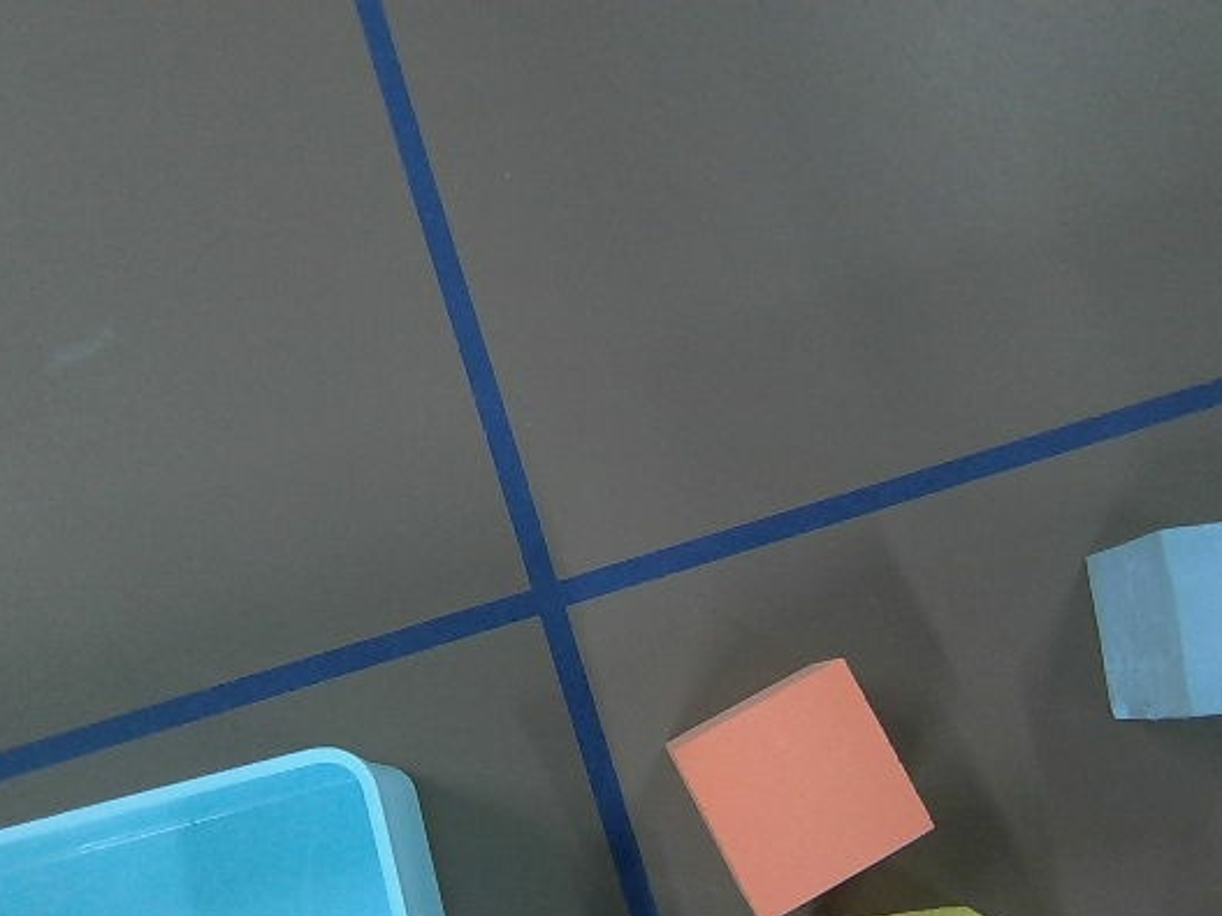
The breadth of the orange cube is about 6 centimeters.
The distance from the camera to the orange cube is 34 centimeters.
